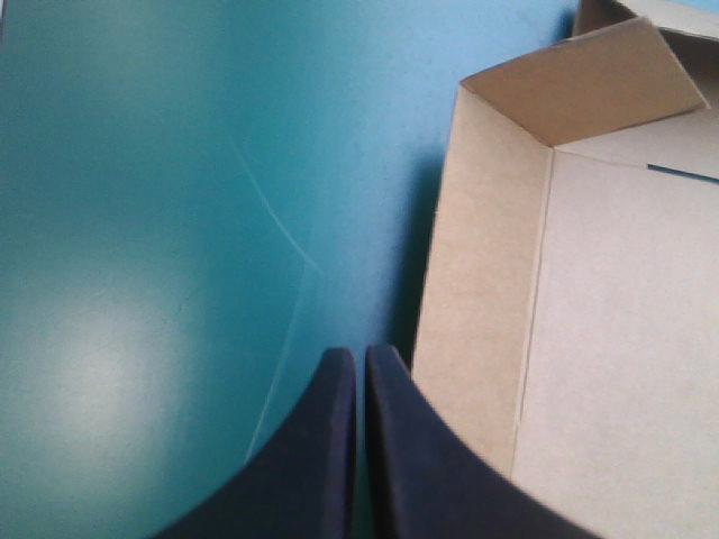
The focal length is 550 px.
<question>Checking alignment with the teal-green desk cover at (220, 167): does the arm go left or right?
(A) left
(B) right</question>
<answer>A</answer>
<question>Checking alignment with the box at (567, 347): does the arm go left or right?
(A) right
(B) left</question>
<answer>A</answer>
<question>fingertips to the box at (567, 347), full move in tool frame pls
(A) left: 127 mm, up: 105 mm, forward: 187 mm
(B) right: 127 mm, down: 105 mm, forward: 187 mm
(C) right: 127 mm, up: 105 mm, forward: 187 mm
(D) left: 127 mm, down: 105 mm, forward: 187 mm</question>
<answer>B</answer>
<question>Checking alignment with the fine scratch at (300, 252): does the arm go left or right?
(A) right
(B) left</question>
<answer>B</answer>
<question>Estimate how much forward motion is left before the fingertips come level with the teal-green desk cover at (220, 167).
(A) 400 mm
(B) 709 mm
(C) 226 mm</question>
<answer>C</answer>
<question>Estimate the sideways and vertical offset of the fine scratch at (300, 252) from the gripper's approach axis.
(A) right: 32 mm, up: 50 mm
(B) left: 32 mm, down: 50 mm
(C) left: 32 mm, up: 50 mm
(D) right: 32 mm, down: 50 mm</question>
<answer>B</answer>
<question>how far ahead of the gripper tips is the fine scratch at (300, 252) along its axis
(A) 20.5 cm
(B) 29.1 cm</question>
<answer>A</answer>
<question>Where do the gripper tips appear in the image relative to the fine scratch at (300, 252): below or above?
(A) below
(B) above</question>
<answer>A</answer>
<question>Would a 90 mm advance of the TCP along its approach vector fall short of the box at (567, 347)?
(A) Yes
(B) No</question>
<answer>A</answer>
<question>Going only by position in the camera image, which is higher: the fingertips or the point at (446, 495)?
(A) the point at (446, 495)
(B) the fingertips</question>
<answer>B</answer>
